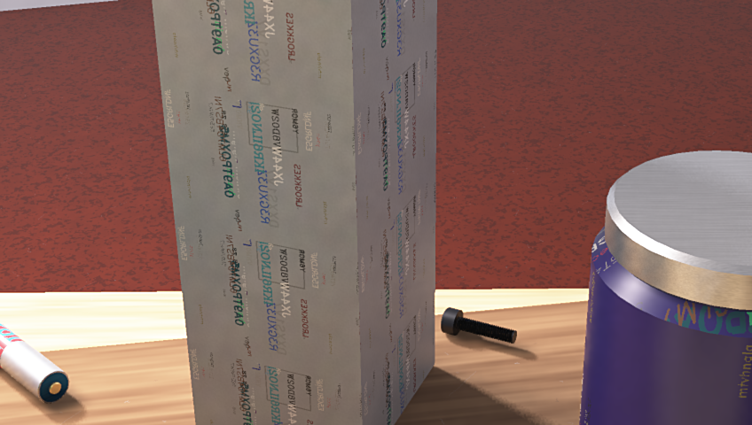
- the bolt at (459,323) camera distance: 0.54 m
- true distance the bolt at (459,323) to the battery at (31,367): 0.18 m
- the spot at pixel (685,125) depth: 2.85 m
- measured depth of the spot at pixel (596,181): 2.61 m
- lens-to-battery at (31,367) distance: 0.51 m
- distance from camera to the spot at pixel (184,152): 0.43 m
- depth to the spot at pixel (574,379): 0.52 m
